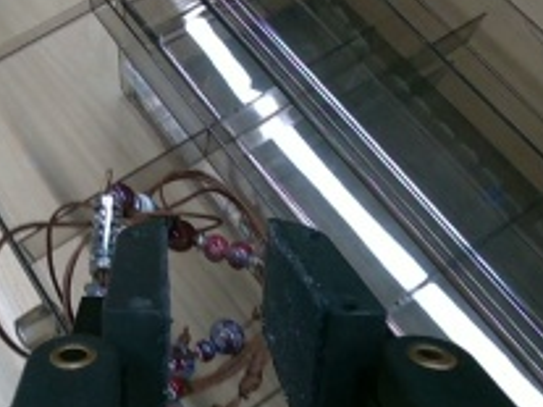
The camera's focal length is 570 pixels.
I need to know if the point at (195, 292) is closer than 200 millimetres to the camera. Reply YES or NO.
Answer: NO
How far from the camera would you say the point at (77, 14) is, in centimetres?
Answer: 19.7 centimetres
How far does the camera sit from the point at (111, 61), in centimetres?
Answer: 28.0 centimetres
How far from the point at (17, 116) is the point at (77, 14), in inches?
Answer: 3.3 inches
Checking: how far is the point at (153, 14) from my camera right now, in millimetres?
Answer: 192 millimetres
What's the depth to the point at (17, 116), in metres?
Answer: 0.257 metres
